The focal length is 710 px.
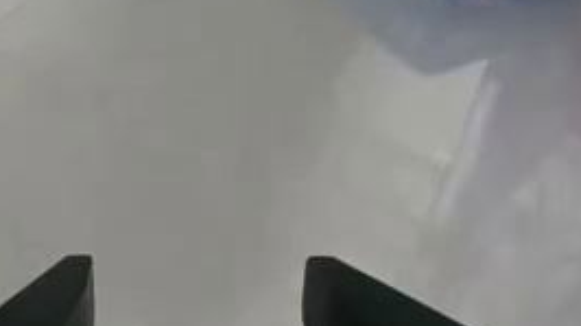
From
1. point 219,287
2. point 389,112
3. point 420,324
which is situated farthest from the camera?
point 389,112

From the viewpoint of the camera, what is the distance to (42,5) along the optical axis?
1.112ft

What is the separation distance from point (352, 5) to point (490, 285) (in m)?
0.187

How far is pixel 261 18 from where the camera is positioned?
0.380 metres

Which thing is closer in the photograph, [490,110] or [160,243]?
[160,243]

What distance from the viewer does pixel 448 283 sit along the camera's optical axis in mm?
284

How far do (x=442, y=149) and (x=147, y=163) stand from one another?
136 mm

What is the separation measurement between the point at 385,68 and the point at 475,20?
8.8 centimetres

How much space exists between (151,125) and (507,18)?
0.241 meters

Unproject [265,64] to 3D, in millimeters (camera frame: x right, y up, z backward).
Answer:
(-13, 48, -351)

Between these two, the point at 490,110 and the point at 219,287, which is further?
the point at 490,110

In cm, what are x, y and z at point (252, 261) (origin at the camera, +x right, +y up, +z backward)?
(-1.5, -3.6, -26.4)

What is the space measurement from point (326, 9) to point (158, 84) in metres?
0.122

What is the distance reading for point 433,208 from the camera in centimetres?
31.1

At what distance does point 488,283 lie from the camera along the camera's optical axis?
0.950ft

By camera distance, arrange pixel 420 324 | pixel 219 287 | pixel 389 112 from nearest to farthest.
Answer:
pixel 420 324
pixel 219 287
pixel 389 112

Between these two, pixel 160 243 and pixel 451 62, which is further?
pixel 451 62

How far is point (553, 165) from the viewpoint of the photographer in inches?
13.89

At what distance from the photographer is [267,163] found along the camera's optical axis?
11.94 inches

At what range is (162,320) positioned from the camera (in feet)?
0.771

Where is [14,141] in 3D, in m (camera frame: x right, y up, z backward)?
(-0.112, 0.009, -0.274)

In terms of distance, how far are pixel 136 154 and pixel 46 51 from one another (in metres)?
0.075

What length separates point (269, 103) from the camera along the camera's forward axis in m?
0.330
